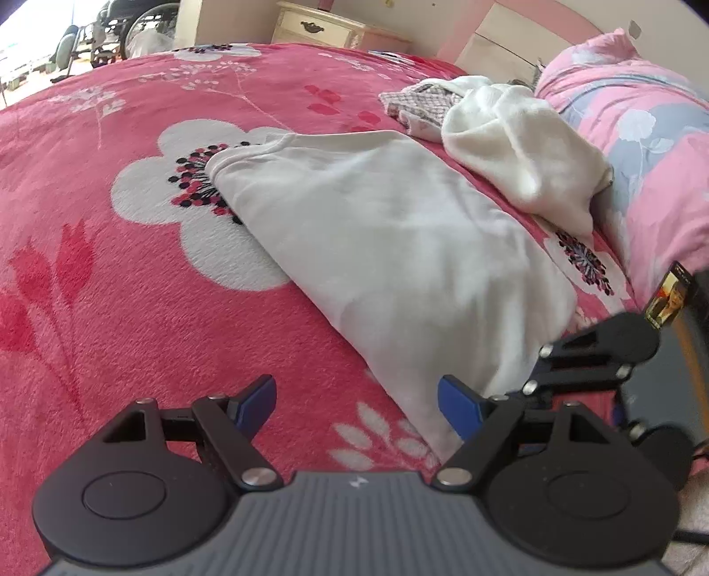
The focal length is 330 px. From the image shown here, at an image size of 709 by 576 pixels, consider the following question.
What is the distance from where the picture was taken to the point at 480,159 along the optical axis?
1.465 ft

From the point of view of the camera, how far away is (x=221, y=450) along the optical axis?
0.220 feet

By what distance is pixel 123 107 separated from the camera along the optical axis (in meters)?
0.295

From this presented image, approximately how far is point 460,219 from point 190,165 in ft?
0.848

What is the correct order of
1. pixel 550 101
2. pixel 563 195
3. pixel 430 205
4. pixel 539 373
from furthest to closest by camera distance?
pixel 550 101 > pixel 563 195 > pixel 430 205 > pixel 539 373

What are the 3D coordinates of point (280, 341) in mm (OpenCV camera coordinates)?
(-47, 23, 197)

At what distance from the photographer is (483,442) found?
7.0cm

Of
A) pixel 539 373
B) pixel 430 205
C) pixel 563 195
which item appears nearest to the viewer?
pixel 539 373

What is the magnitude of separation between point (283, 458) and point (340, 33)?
4.943 feet

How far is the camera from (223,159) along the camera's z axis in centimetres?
24.3

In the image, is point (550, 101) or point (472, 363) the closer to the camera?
point (472, 363)

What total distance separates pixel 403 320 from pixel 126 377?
165mm

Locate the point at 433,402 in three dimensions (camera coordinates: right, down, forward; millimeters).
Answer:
(45, 58, 187)

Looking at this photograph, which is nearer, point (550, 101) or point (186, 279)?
point (186, 279)

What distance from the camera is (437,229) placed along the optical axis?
0.254 metres

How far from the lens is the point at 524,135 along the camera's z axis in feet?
1.402

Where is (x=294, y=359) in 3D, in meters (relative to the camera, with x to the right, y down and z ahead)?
(-0.037, 0.033, 0.193)

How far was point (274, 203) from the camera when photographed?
22.7 cm

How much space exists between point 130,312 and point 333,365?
0.133 m

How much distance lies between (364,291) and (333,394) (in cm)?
6.4

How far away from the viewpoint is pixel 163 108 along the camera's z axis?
1.039ft

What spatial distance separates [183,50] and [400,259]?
674mm
